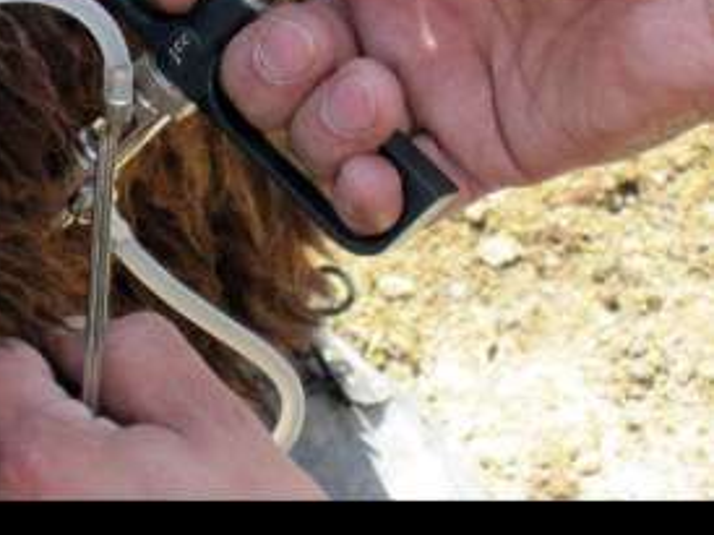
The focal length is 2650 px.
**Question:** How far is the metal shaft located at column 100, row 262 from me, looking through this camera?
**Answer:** About 67.9cm.

